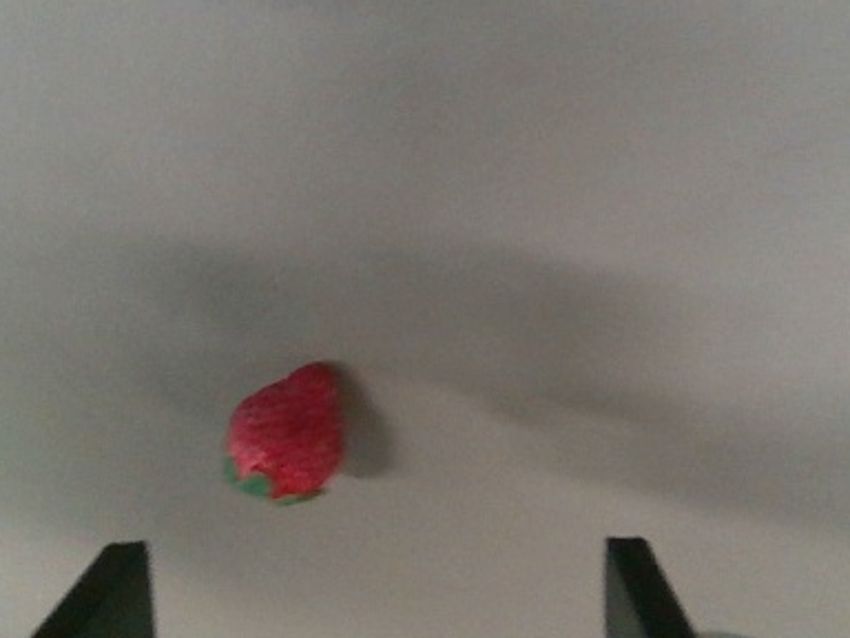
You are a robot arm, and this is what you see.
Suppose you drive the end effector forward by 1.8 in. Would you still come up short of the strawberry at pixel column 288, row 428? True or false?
True.
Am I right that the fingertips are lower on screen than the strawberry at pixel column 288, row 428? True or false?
True.
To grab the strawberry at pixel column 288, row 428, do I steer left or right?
Left.
